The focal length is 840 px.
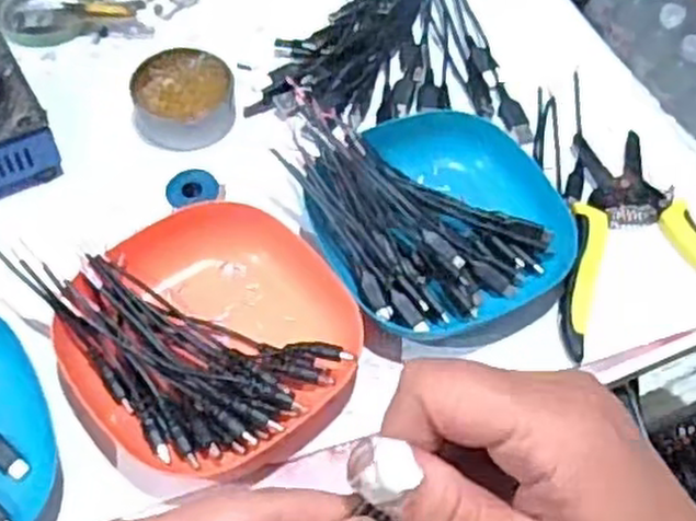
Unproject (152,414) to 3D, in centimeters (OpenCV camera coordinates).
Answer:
(-9.7, 7.6, 41.6)

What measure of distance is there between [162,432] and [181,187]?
145 millimetres

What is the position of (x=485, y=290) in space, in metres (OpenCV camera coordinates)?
(0.077, 0.017, 0.471)

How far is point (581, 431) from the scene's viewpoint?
0.219 m

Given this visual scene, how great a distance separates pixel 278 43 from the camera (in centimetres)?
57.1

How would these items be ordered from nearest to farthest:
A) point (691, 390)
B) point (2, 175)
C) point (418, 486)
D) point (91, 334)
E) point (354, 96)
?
1. point (418, 486)
2. point (91, 334)
3. point (2, 175)
4. point (354, 96)
5. point (691, 390)

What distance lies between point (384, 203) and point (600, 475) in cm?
28.3

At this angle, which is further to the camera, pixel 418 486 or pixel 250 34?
pixel 250 34

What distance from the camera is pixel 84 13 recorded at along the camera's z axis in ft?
1.878

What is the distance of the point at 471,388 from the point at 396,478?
32 millimetres

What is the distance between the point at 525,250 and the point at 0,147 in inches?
11.96

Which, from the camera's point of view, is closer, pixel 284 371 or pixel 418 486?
pixel 418 486

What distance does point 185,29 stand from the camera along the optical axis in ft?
1.917

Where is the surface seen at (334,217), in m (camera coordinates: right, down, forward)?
(-0.007, -0.024, 0.472)

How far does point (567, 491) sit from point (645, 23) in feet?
3.190

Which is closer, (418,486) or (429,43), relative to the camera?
(418,486)

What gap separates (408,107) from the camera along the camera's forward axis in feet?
1.774

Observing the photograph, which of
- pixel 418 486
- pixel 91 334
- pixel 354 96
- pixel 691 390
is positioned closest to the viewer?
pixel 418 486

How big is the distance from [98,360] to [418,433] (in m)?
0.240

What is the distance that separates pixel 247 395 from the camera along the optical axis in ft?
1.374

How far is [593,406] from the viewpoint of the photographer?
225 millimetres

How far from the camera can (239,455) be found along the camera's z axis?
40.6 centimetres

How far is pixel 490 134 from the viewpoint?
51.4 centimetres
